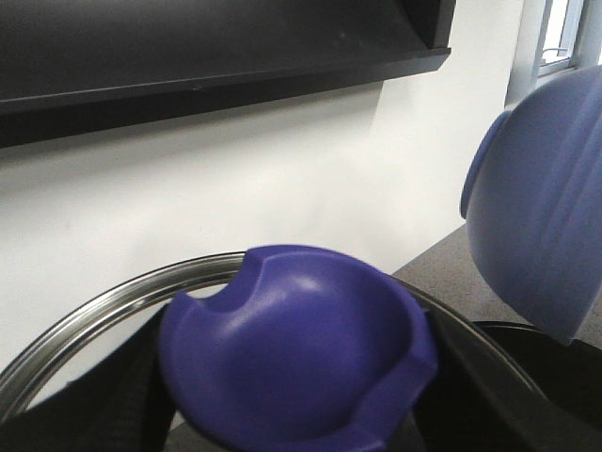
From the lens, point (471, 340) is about 97 mm away.
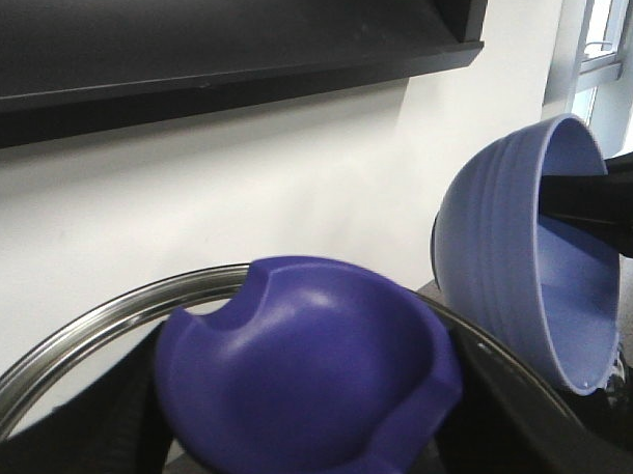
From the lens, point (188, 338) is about 97 mm away.
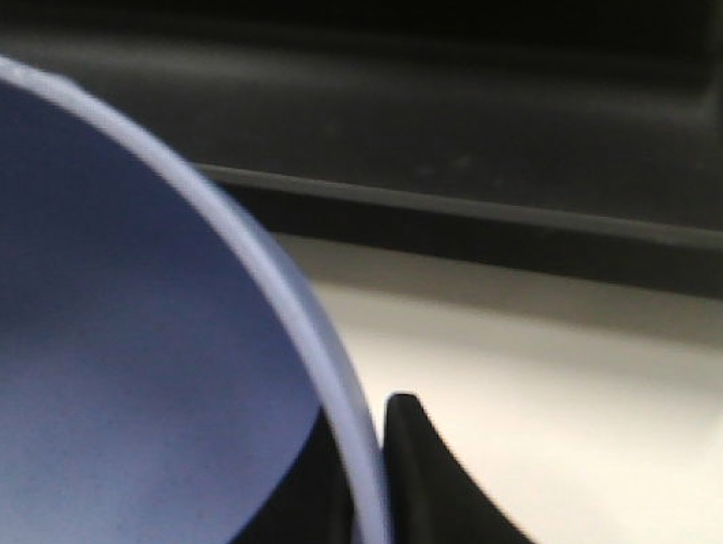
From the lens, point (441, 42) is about 337 mm away.
